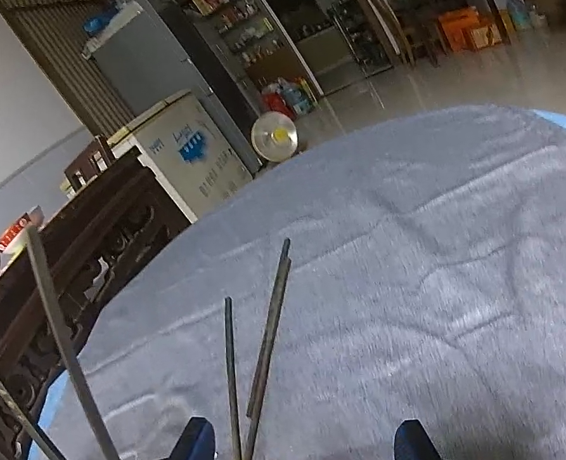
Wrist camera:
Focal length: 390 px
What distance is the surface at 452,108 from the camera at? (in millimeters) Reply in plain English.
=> It's 567 mm away.
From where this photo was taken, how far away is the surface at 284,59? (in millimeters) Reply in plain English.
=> Around 4117 mm.
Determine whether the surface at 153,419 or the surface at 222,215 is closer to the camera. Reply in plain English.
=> The surface at 153,419 is closer.
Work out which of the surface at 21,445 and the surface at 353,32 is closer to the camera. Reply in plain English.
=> the surface at 21,445
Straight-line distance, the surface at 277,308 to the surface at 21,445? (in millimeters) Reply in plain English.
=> It comes to 454 mm.
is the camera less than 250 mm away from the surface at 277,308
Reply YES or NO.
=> NO
